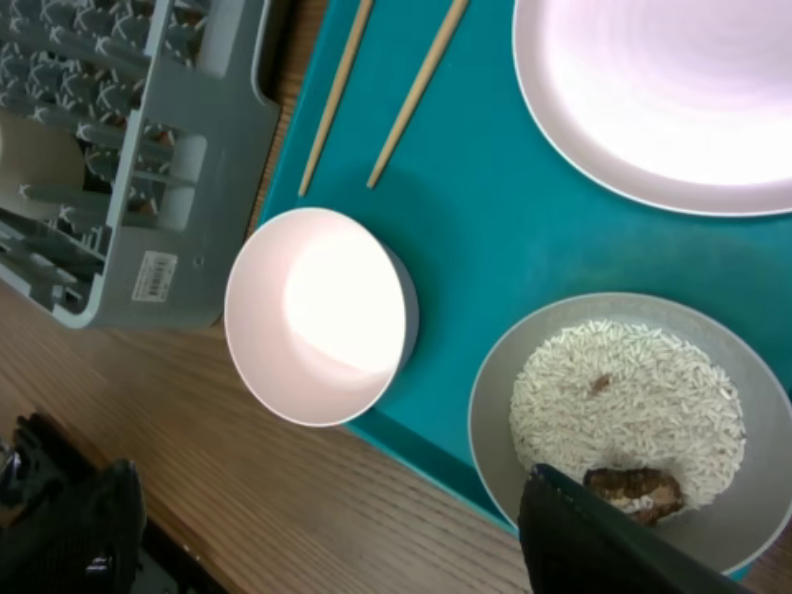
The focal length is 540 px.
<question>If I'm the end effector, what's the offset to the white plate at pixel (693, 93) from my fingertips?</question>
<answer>You'd move 16.2 cm to the right, 5.5 cm up and 18.1 cm forward.</answer>
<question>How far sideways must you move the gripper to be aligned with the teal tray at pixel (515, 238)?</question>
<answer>Estimate: 9.8 cm to the right.</answer>
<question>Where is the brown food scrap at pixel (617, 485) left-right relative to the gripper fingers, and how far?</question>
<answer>It's 12.5 cm to the right.</answer>
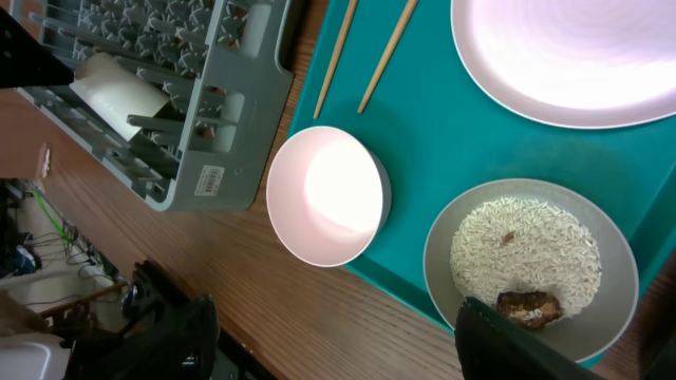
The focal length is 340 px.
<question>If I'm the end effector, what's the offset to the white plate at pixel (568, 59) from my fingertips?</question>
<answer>You'd move 16.0 cm to the right, 5.5 cm up and 17.8 cm forward.</answer>
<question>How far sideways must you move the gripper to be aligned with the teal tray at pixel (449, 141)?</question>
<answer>Estimate: 9.3 cm to the right.</answer>
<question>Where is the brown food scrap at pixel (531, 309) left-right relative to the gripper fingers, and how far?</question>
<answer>It's 13.1 cm to the right.</answer>
